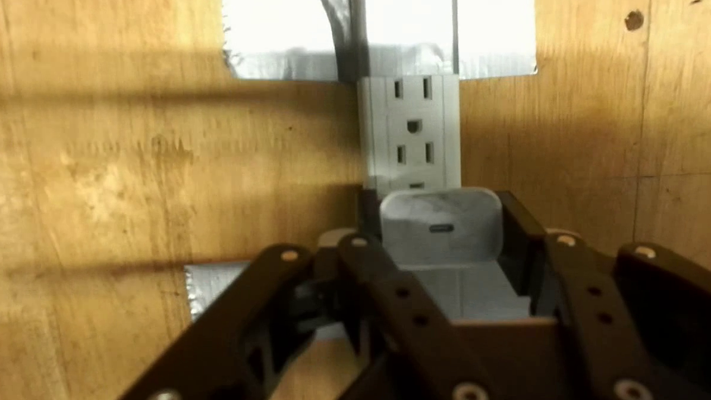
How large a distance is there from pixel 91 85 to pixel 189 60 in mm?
47

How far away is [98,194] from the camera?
21.6cm

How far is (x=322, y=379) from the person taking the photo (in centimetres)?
23.9

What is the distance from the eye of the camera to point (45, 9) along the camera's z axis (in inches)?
7.91

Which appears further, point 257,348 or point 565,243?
point 565,243

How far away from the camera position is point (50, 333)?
225 mm

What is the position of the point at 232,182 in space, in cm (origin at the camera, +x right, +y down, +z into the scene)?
(-6.1, -0.9, 21.9)

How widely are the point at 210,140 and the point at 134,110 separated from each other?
37 millimetres

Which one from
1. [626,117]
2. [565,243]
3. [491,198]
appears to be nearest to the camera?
[565,243]

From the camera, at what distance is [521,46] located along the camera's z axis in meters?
0.217

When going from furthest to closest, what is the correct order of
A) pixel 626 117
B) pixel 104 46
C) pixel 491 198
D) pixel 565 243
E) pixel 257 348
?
pixel 626 117, pixel 104 46, pixel 491 198, pixel 565 243, pixel 257 348

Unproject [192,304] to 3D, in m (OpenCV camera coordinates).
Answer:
(-0.084, 0.054, 0.227)

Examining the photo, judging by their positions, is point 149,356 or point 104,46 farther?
point 149,356

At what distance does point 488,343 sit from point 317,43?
16.8 cm

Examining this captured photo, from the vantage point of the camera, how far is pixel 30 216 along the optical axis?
21.5 cm

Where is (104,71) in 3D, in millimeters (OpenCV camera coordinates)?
(-117, -60, 207)

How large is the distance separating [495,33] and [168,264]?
20.1cm

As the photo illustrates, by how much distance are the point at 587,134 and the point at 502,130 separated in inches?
1.82

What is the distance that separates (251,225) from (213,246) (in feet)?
0.073

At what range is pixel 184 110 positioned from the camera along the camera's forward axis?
21.2 cm

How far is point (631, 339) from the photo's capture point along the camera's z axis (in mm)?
78

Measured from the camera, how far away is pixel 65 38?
203 millimetres
